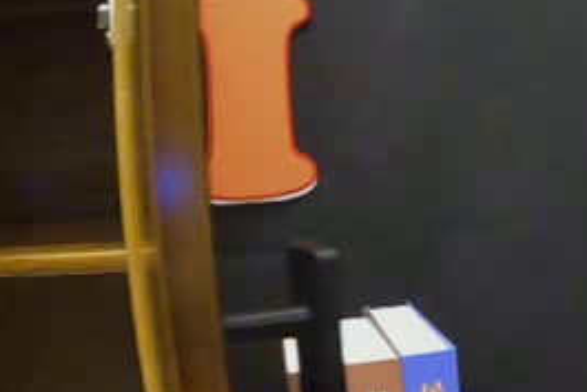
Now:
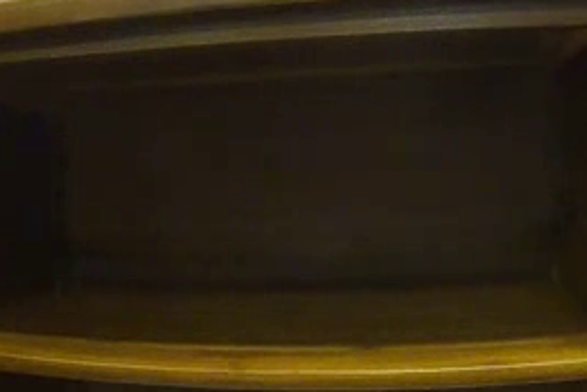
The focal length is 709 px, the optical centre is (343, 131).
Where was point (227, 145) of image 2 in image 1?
out of view
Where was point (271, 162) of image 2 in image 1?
out of view
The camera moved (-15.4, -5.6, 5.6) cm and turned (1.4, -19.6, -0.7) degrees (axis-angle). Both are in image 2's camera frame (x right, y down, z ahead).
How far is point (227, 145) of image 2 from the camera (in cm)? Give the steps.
Same point in image 1: out of view, so can't triangulate
Estimated depth ≈ 77.6 cm
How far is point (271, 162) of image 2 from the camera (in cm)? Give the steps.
Same point in image 1: out of view, so can't triangulate
Estimated depth ≈ 76.6 cm
